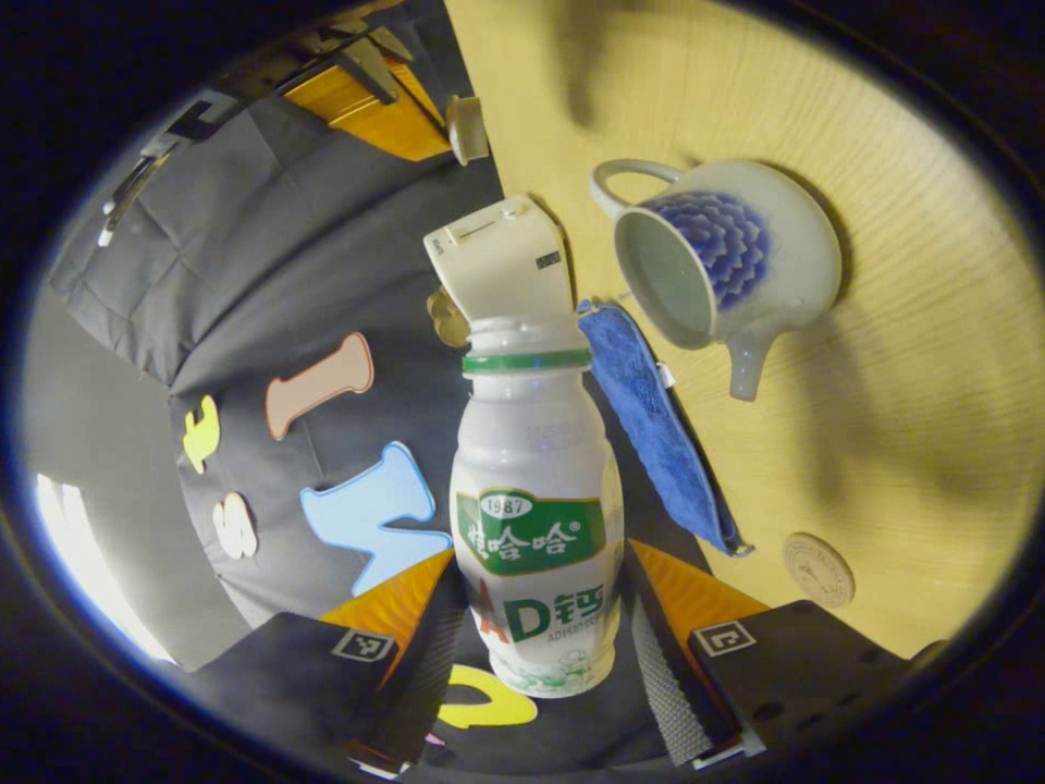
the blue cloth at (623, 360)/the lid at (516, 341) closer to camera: The lid.
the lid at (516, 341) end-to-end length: 3.5 cm.
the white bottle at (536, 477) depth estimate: 9.3 cm.
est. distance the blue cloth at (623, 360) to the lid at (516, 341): 31.7 cm.
